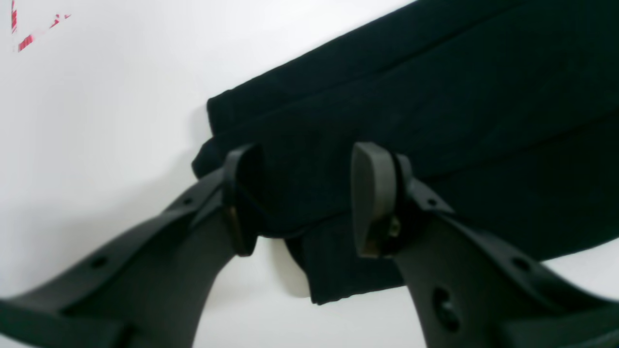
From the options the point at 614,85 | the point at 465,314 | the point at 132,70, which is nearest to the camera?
the point at 465,314

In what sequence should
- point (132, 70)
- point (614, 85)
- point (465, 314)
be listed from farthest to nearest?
point (132, 70) > point (614, 85) > point (465, 314)

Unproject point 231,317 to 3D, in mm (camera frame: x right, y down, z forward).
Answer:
(-65, 112, 207)

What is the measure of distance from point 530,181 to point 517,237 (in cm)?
3.4

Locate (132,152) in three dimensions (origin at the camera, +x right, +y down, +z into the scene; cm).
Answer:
(-14.6, -1.9, 21.0)

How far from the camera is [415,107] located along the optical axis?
0.159 m

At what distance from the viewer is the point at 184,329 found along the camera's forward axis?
7.4 cm

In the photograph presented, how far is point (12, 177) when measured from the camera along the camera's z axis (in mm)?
243

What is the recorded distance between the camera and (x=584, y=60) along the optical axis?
137 millimetres

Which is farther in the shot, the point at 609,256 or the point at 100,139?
the point at 100,139

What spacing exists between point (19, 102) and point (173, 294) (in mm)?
299

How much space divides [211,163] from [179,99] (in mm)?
60

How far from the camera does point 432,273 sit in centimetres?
7.7

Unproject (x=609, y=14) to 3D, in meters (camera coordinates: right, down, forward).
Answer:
(0.153, -0.085, 0.132)

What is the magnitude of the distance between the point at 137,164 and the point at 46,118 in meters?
0.103

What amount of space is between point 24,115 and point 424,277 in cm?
34.3

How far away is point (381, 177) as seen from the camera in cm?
8.5

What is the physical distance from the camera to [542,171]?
15.0 centimetres

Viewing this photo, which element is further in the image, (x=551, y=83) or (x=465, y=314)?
(x=551, y=83)

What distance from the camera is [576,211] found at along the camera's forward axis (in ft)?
0.487

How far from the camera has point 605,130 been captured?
5.52 inches

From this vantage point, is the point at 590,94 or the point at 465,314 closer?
the point at 465,314
